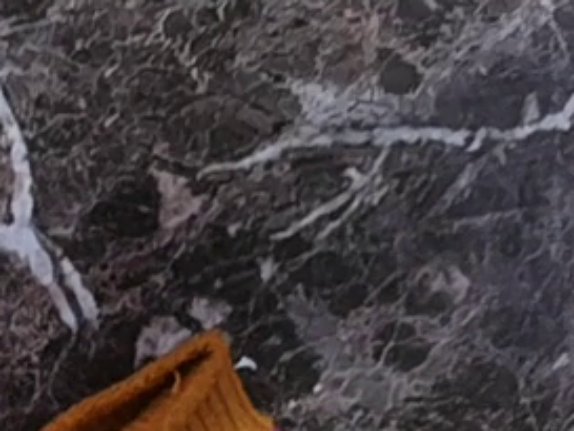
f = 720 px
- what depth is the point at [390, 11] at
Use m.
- 0.226 meters
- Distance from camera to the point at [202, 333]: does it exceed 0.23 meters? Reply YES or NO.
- NO
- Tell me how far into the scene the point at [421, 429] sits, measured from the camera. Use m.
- 0.200 meters
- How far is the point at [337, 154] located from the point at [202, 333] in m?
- 0.065 meters
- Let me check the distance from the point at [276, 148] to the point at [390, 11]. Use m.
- 0.066 meters
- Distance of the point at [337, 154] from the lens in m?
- 0.206 meters
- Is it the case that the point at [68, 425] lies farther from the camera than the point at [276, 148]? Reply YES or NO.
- NO
